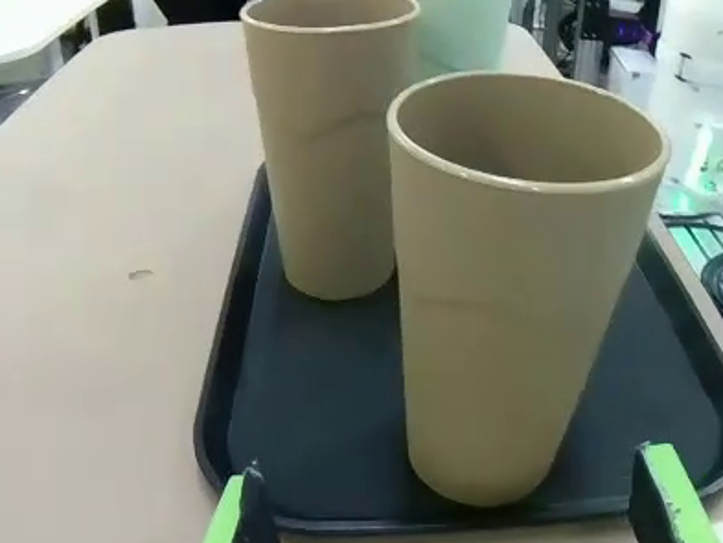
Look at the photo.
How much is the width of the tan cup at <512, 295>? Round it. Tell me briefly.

Best guess: 3 in.

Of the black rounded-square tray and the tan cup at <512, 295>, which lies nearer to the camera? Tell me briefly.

That's the tan cup.

